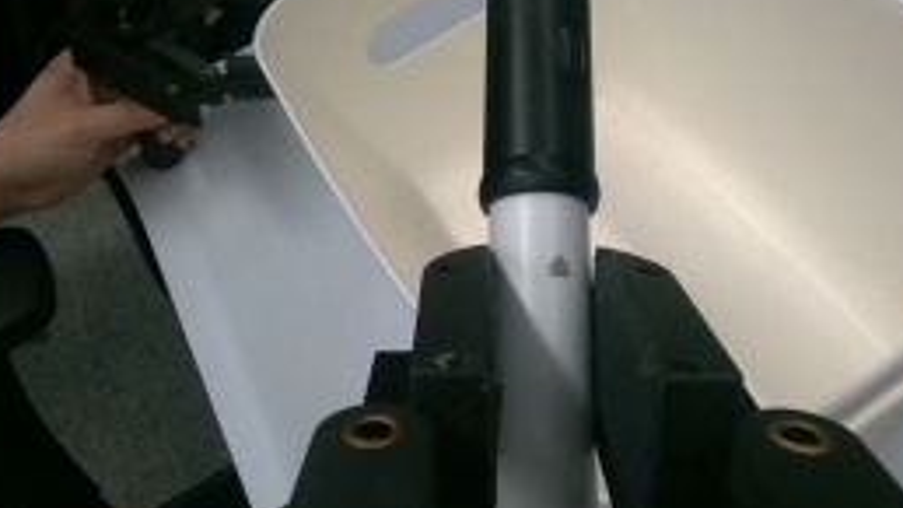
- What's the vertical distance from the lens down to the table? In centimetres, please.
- 32.9 cm
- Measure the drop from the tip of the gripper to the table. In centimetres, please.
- 23.2 cm
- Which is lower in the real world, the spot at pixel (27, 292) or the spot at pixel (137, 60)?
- the spot at pixel (27, 292)
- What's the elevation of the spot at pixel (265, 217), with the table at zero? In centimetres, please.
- 0.0 cm
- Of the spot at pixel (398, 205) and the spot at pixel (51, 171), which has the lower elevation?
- the spot at pixel (398, 205)
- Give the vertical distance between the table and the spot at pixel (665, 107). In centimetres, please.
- 2.1 cm
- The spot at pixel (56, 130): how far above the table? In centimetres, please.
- 7.6 cm
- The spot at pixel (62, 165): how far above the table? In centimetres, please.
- 5.8 cm
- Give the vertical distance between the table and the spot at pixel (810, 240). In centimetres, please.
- 1.6 cm
